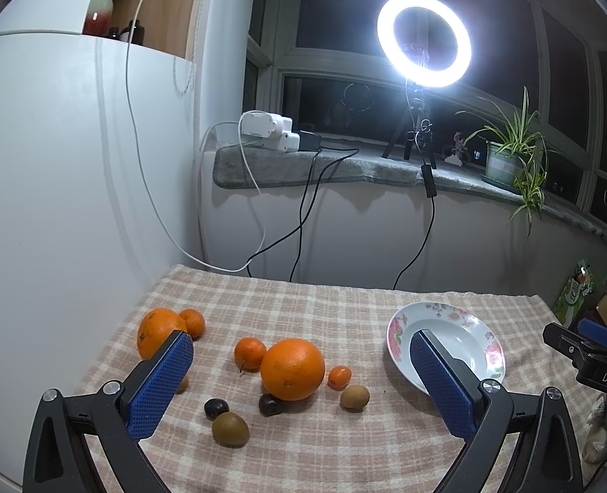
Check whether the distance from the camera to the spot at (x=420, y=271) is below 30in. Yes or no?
yes

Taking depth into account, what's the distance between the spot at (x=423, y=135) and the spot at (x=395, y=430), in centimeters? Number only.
56.3

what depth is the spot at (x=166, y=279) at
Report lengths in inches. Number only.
15.9

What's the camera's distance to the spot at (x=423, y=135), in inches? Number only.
19.8

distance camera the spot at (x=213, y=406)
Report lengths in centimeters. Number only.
20.5

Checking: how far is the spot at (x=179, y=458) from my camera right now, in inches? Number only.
6.2

